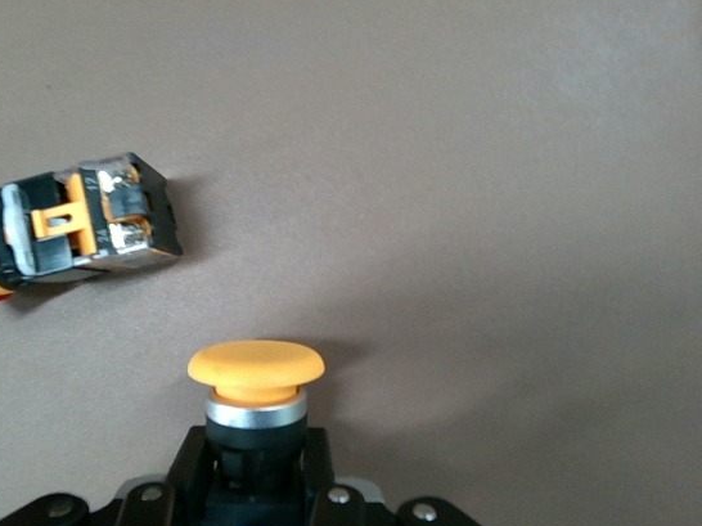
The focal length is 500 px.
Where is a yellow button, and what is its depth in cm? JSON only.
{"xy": [252, 372], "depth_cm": 13.6}
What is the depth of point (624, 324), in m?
0.167
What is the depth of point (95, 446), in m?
0.180
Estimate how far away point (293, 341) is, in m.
0.176
